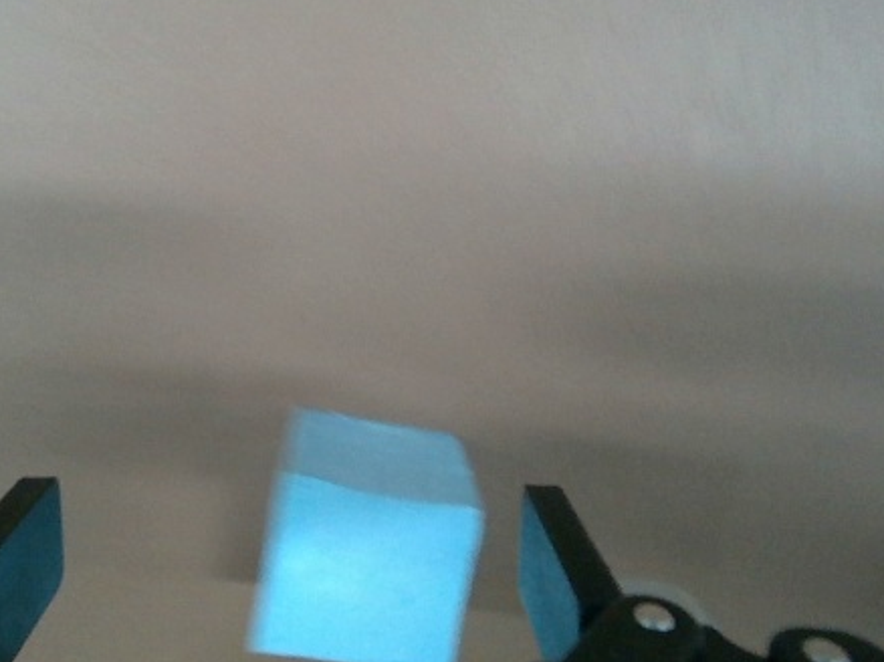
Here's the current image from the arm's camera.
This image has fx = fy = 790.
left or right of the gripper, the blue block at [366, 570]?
right

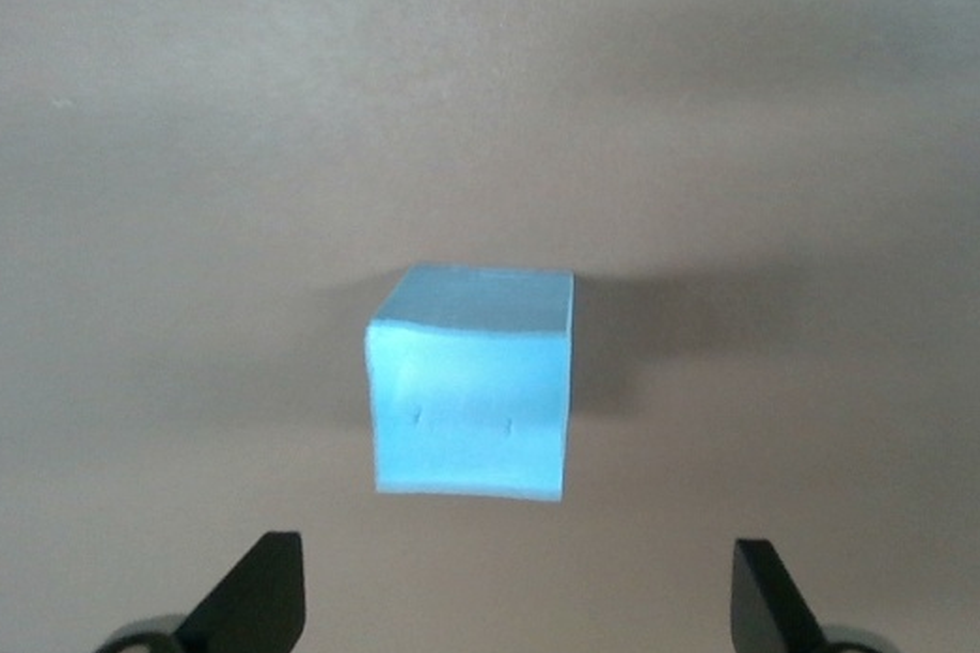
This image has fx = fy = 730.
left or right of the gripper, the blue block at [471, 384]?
left

